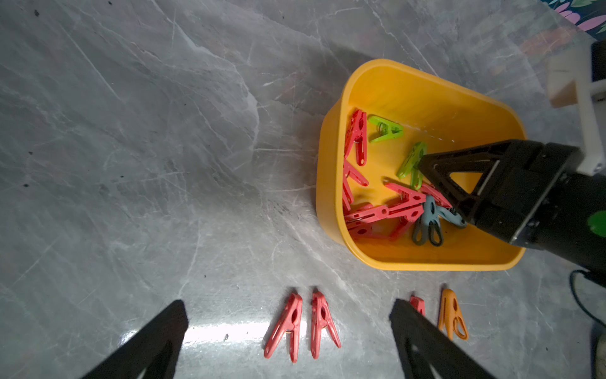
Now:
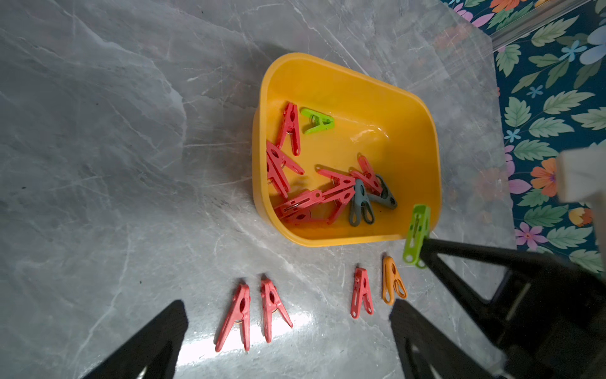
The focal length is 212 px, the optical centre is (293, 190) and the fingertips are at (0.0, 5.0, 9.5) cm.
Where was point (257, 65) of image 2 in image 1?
[330, 72]
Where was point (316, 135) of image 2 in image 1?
[382, 144]
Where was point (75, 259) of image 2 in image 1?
[154, 246]
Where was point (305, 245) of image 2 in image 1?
[364, 261]
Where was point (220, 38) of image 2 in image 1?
[297, 43]
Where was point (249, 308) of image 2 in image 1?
[300, 319]
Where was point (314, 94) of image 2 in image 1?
[387, 102]
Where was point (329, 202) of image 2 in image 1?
[393, 219]
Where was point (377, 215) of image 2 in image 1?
[445, 237]
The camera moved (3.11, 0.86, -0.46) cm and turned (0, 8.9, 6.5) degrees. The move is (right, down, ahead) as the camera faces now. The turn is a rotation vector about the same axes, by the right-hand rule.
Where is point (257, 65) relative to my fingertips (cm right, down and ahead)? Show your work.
Same point in image 1: (330, 72)
Lens distortion: small
With the camera's turn undone = (330, 72) rotated by (0, -8.9, -6.5) degrees = (283, 72)
Parallax in x = 283 - 257 = 26 px
Pixels from centre = 283 - 293 = -10 px
Depth = (focal length · move right - pixels from centre · move ahead) / parallax = (212 · 3.11 - (-10) · (-0.46)) / 26 = (659.32 - 4.6) / 26 = 654.72 / 26 = 25.2 cm
Right of the camera ≈ -4.3 cm
Down from the camera ≈ -13.9 cm
Offset = (right, down, depth) - fingertips = (-4.3, -13.9, 25.2) - (0.0, 5.0, 9.5) = (-4.3, -18.9, 15.7) cm
Between the fingers? no
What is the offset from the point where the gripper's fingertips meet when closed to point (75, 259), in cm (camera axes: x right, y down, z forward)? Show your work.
Same point in image 1: (154, 246)
Lens distortion: small
With the camera's turn undone = (154, 246) rotated by (0, -8.9, -6.5) degrees = (110, 272)
Parallax in x = 110 - 75 = 35 px
Pixels from centre = 110 - 293 = -183 px
Depth = (focal length · move right - pixels from centre · move ahead) / parallax = (212 · 3.11 - (-183) · (-0.46)) / 35 = (659.32 - 84.18) / 35 = 575.14 / 35 = 16.4 cm
Right of the camera ≈ -17.0 cm
Down from the camera ≈ 5.0 cm
Offset = (right, down, depth) - fingertips = (-17.0, 5.0, 16.4) - (0.0, 5.0, 9.5) = (-17.0, 0.0, 6.9) cm
Between the fingers? no
